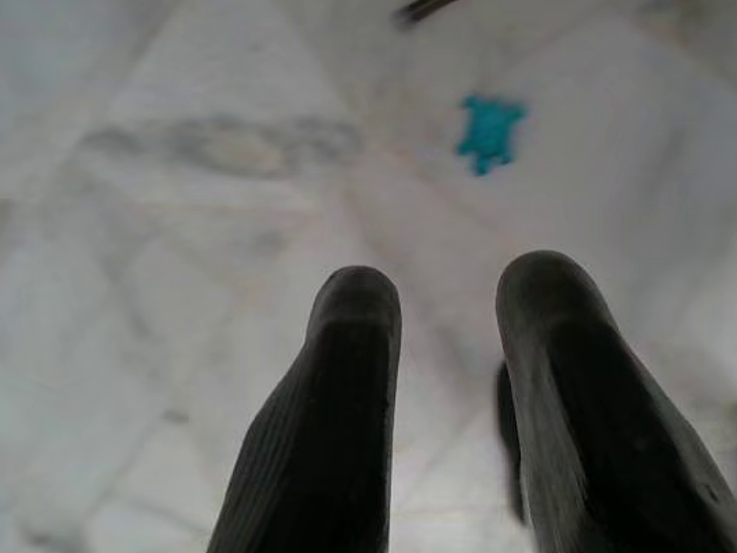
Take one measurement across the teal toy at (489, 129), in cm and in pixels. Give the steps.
True size ≈ 8.8 cm
Endpoints: (480, 174), (496, 99)
Apparent size = √((496 - 480)² + (174 - 99)²) = 77 px
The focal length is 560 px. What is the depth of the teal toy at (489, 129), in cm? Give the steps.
Distance = focal length · true size / apparent size = 560 · 8.8 / 77 = 64.0 cm
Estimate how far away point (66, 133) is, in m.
0.847
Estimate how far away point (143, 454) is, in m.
0.741
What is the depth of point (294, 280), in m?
0.699
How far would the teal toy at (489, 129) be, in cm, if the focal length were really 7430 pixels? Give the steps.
Distance = focal length · true size / apparent size = 7430 · 8.8 / 77 = 849.1 cm
